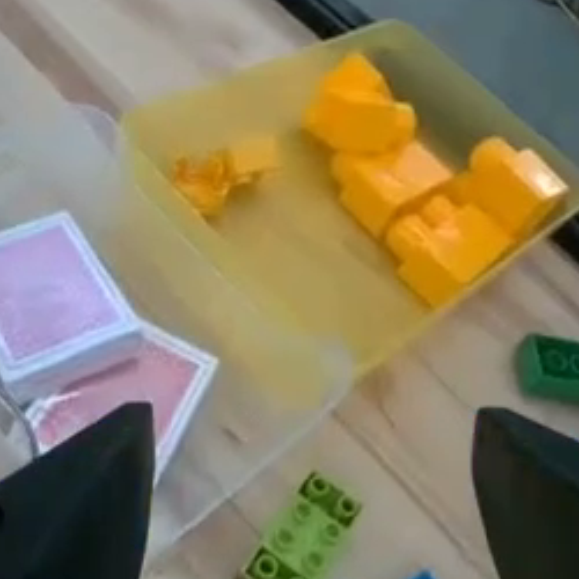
Is pulling the green brick seen at [573, 371] to the left in the photo a way to move it away from the pink-backed card seen at [56, 325]?
=> no
Tallying items from right to left across the image, does the pink-backed card seen at [56, 325] get tallied before the yellow brick seen at [510, 184]?
=> no
Which of the yellow brick seen at [510, 184] or the green brick seen at [573, 371] sits with a smaller gap to the image's lower border?
=> the green brick
If this photo were cropped to just its left half, would most of the yellow brick seen at [510, 184] survive the crop?
=> no
